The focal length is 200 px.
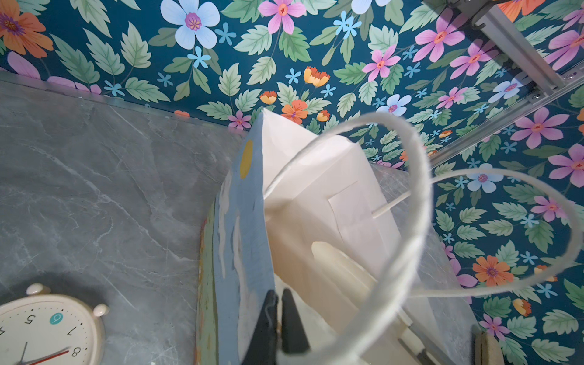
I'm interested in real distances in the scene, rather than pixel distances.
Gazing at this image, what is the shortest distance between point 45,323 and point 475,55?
0.826 m

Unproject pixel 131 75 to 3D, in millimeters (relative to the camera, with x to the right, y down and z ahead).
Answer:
(-287, -196, 392)

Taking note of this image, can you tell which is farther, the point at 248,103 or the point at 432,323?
the point at 248,103

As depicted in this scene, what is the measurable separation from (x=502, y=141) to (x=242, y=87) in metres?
0.785

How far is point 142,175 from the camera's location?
1.186ft

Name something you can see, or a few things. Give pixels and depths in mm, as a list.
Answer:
- clock (47, 328): 219 mm

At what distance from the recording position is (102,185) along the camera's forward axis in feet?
1.075

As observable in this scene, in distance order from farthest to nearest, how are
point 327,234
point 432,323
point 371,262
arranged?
point 327,234, point 371,262, point 432,323

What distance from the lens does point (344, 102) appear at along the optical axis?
512 millimetres

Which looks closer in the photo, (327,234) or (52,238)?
(327,234)

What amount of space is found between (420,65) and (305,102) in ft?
0.865

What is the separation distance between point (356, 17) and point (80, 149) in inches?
20.40

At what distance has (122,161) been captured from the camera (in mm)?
357

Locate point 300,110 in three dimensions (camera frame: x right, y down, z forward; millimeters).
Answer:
(50, -174, 515)

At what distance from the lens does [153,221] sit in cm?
33.6

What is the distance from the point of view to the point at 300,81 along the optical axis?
0.450 m

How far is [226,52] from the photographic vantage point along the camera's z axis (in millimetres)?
381

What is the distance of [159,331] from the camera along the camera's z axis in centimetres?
27.9
